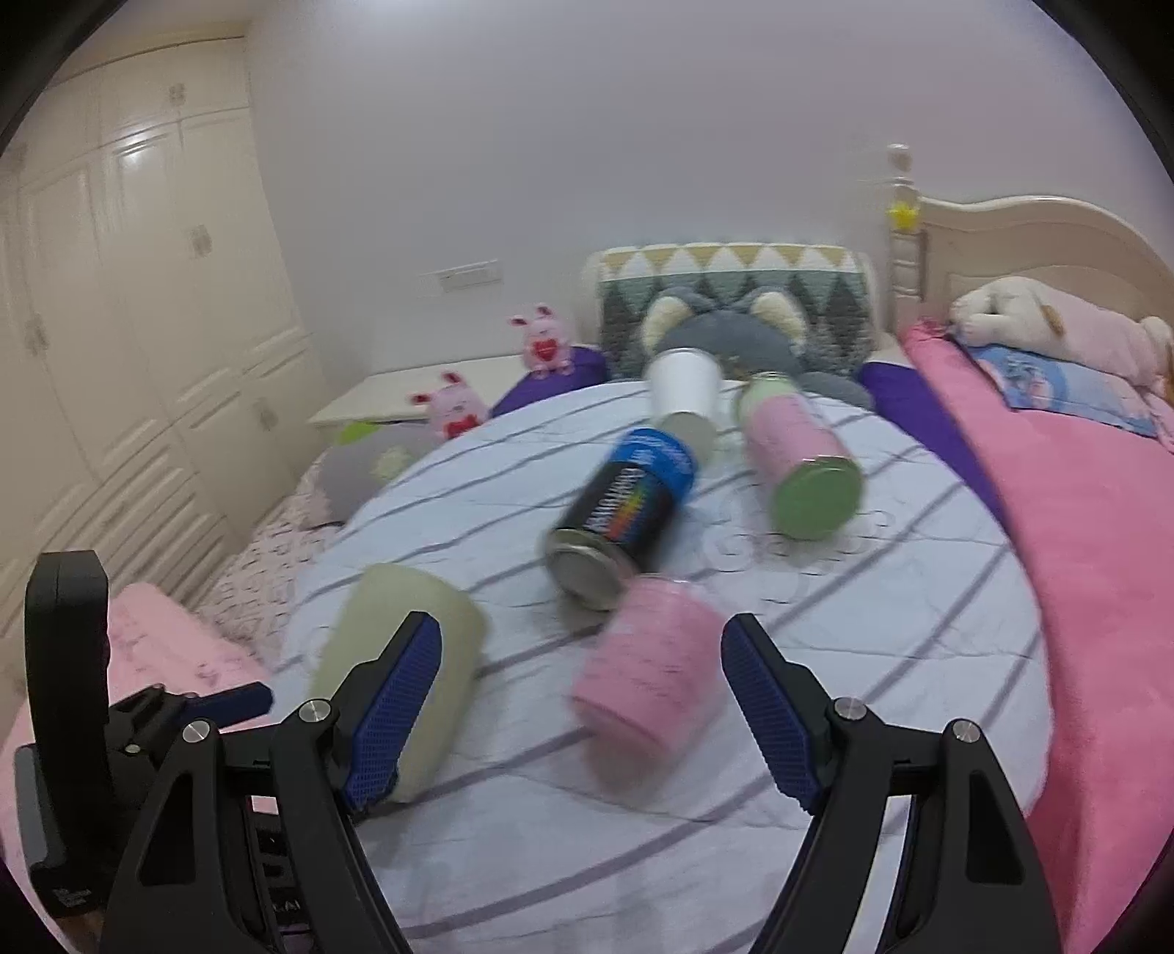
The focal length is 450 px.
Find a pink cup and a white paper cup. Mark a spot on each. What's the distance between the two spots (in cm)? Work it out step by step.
Pink cup: at (646, 690), depth ≈ 16.3 cm
White paper cup: at (682, 379), depth ≈ 36.6 cm
Difference in the image plane ≈ 18.7 cm
Depth difference = 36.6 - 16.3 = 20.3 cm
Total distance = √(difference in the image plane² + depth difference²) = √(18.7² + 20.3²) = 27.6 cm
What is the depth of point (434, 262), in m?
1.32
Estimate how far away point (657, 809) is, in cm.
16.3
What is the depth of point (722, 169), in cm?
87.4
